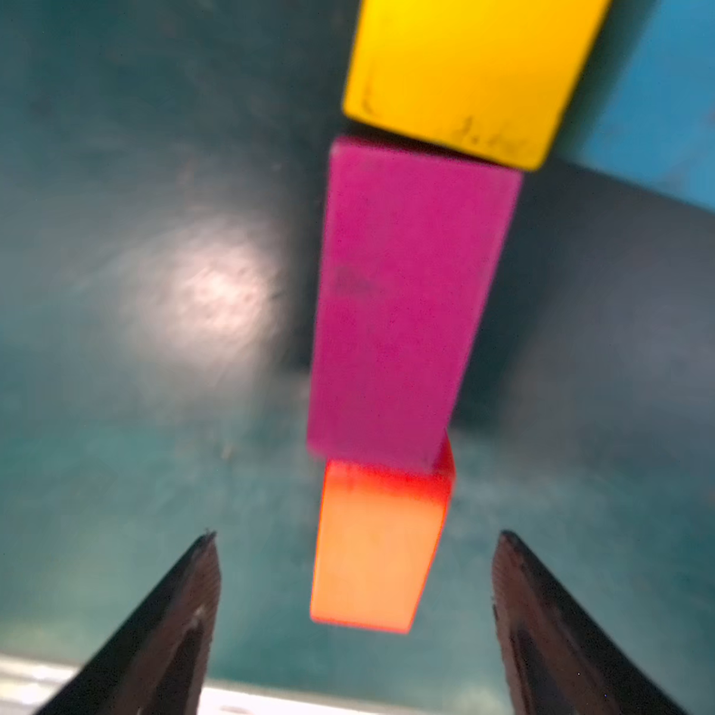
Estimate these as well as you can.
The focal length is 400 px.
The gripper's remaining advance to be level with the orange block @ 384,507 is 9 millimetres.
